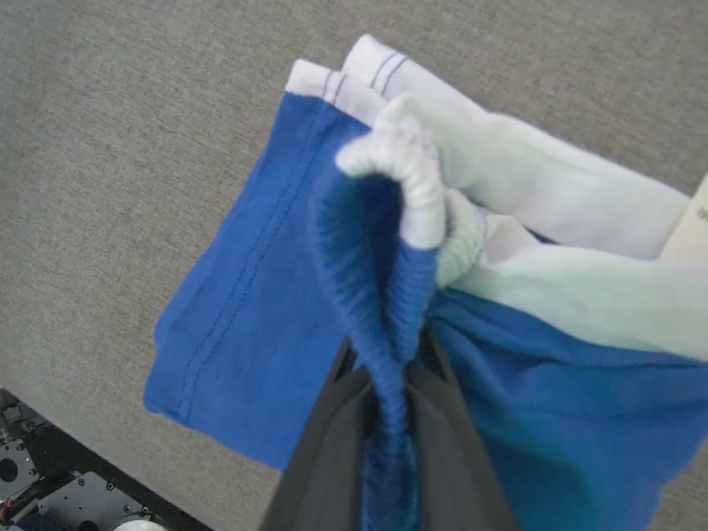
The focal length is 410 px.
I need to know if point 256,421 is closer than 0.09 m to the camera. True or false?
false
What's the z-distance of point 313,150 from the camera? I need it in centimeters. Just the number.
15
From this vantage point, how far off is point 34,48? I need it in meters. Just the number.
0.19
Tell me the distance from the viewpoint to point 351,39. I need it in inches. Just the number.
7
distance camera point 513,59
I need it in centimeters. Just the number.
16
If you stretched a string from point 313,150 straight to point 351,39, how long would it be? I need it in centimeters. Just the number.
5
